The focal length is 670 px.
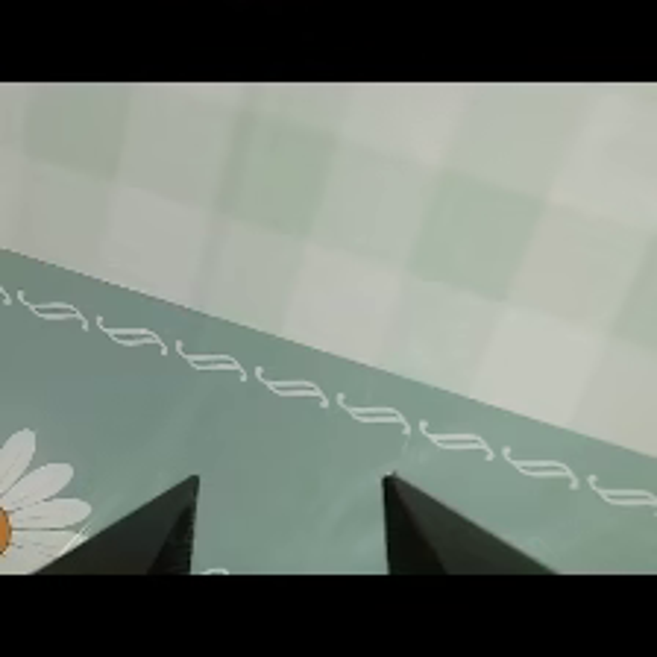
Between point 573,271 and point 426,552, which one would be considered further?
point 573,271

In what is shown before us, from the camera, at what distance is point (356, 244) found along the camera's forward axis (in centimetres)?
25.8

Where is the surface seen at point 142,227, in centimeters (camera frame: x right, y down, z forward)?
(-5.7, -5.6, 26.9)

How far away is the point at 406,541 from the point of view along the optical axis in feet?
0.56

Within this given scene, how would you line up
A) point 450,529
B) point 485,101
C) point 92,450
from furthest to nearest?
point 92,450 → point 485,101 → point 450,529

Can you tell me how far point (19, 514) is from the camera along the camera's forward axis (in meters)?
0.32

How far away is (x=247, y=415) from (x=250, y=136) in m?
0.11

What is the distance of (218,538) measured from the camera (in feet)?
0.99

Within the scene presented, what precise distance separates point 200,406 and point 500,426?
12.4 cm

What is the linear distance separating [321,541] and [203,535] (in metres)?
0.05

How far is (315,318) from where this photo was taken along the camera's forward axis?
269 mm

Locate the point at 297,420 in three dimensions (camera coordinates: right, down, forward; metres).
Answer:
(0.005, 0.023, 0.282)

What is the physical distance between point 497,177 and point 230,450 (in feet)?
0.50

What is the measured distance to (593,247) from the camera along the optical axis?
24.5 cm

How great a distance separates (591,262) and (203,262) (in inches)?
5.76

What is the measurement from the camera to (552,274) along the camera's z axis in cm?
25.0

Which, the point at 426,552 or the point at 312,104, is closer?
the point at 426,552

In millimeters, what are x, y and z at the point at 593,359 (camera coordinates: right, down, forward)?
(117, -3, 256)

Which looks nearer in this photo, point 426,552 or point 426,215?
point 426,552

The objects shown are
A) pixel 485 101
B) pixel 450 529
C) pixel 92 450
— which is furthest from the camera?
pixel 92 450

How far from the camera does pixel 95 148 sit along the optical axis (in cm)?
26.2

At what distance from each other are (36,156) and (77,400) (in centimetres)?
10.3

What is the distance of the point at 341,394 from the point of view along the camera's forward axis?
276mm
